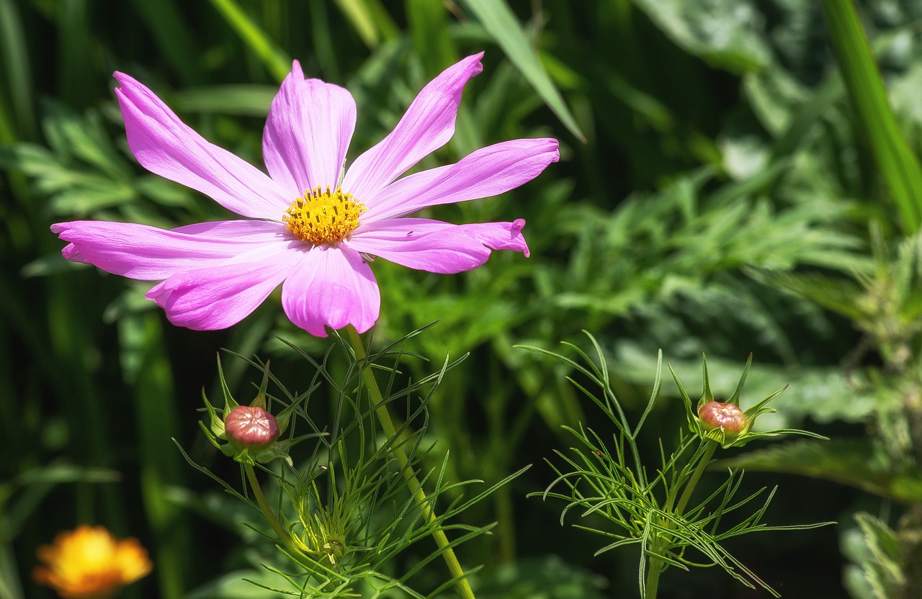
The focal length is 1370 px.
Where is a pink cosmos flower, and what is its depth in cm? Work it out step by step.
Position in the image: (306, 207)
Edge pixels: (66, 240), (557, 155)
Size in pixels = sqrt((557 - 66)^2 + (240 - 155)^2) = 498 px
Real size: about 7.4 cm
Depth = focal length * real size / size in pixels = 1370 * 7.4 / 498 = 20.4 cm
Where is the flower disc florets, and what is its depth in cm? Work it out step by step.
Position in the image: (323, 216)
Edge pixels: (283, 221), (366, 209)
Size in pixels = sqrt((366 - 283)^2 + (221 - 209)^2) = 84 px
Real size: about 1.3 cm
Depth = focal length * real size / size in pixels = 1370 * 1.3 / 84 = 21.2 cm
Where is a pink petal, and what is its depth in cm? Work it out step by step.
Position in the image: (164, 244)
Edge pixels: (63, 250), (292, 240)
Size in pixels = sqrt((292 - 63)^2 + (250 - 240)^2) = 229 px
Real size: about 3.2 cm
Depth = focal length * real size / size in pixels = 1370 * 3.2 / 229 = 19.1 cm
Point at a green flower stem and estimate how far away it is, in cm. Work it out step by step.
Position in the image: (681, 507)
Edge pixels: (644, 597), (712, 440)
Size in pixels = sqrt((712 - 644)^2 + (597 - 440)^2) = 171 px
Real size: about 2.4 cm
Depth = focal length * real size / size in pixels = 1370 * 2.4 / 171 = 19.2 cm
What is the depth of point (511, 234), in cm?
18.3
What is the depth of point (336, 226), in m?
0.208
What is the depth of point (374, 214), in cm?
21.4
